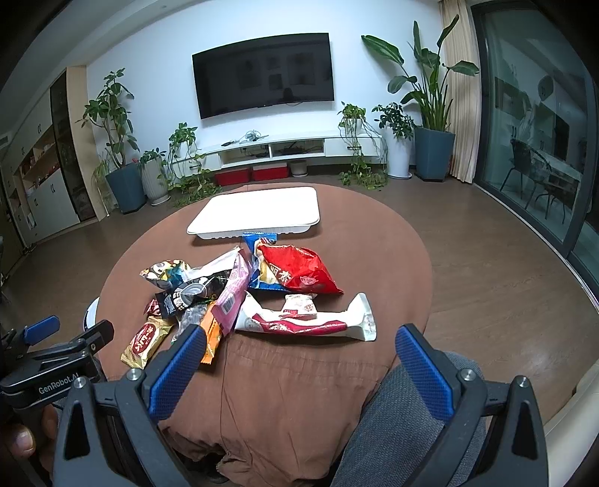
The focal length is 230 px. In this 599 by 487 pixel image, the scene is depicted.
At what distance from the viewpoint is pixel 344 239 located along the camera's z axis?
383 mm

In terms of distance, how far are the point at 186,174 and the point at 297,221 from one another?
2011mm

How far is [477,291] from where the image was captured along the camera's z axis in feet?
2.83

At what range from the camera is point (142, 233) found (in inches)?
61.76

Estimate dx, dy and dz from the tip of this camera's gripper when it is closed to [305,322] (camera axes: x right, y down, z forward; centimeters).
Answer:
(0.4, 2.9, 10.7)

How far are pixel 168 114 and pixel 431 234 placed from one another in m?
2.58

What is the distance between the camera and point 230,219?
1.507 feet

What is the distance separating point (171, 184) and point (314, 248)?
2.19 metres

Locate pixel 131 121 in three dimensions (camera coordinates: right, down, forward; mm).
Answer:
(-1858, -1517, 1646)

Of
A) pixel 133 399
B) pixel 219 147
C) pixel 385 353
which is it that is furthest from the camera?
pixel 219 147

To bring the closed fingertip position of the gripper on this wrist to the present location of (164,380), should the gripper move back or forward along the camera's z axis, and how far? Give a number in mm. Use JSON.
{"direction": "back", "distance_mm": 67}

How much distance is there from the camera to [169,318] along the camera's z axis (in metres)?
0.27

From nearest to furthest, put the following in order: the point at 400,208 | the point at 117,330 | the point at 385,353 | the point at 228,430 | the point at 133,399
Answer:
the point at 133,399 → the point at 228,430 → the point at 385,353 → the point at 117,330 → the point at 400,208

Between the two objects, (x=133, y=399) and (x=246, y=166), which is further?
(x=246, y=166)

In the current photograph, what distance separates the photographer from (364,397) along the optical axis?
0.586 ft

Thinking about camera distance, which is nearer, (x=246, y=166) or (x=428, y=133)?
(x=428, y=133)

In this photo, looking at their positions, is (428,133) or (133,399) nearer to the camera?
(133,399)

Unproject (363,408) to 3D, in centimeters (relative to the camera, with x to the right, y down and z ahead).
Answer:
(5.9, 13.9, 17.6)

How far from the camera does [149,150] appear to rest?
186.0 cm

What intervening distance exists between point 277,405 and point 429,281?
0.25m

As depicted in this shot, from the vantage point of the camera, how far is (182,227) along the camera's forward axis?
50.3cm

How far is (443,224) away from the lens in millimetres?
1315

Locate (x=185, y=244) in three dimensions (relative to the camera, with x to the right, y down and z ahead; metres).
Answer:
(-0.239, -0.033, 0.434)

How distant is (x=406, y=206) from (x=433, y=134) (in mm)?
824

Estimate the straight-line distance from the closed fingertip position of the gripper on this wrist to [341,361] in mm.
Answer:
112

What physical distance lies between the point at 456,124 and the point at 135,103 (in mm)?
3365

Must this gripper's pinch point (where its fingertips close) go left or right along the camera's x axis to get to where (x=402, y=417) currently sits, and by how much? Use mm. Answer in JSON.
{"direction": "right", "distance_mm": 79}
